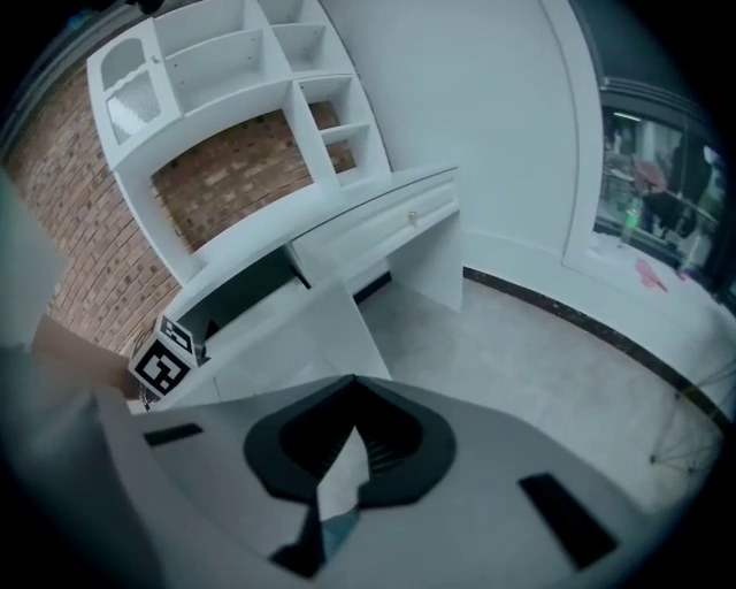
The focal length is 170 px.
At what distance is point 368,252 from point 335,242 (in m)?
0.090

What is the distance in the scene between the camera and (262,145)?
61.9cm

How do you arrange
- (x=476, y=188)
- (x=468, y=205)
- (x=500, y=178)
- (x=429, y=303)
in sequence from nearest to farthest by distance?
(x=500, y=178) → (x=476, y=188) → (x=468, y=205) → (x=429, y=303)

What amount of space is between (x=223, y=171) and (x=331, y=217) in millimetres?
756

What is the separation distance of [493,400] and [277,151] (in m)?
1.490

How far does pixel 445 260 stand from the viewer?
779 millimetres

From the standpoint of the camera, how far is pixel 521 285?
723mm

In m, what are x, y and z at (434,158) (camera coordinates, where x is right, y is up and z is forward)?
(0.379, 0.715, 0.750)

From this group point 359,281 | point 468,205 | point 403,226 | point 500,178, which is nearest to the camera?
point 403,226

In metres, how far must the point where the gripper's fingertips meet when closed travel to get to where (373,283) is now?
1.134

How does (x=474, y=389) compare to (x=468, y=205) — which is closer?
(x=474, y=389)

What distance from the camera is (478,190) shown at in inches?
26.69

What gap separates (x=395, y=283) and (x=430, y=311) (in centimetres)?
36.2

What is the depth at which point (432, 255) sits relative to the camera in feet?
2.717

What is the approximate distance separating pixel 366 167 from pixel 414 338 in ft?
3.075

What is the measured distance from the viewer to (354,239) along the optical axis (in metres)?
0.374

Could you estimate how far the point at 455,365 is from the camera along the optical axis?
714mm

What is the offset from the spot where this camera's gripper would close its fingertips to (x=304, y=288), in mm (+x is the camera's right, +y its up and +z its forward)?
(-134, 65, 301)

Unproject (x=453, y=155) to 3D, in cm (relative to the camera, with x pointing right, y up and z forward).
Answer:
(44.3, 66.8, 66.2)

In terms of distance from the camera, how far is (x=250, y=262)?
269 millimetres

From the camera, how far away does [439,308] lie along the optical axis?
96.2 centimetres

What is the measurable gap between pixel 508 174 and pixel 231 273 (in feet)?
3.279

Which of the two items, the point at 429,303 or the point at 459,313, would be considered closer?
the point at 459,313

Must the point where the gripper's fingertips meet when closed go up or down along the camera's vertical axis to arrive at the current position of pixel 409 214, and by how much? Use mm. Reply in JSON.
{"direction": "up", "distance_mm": 258}

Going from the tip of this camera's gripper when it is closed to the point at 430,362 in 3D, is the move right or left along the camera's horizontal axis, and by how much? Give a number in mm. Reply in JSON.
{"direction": "right", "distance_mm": 331}

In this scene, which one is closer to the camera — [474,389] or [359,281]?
[474,389]

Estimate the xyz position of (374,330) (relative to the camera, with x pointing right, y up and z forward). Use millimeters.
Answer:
(70, -225, 1025)
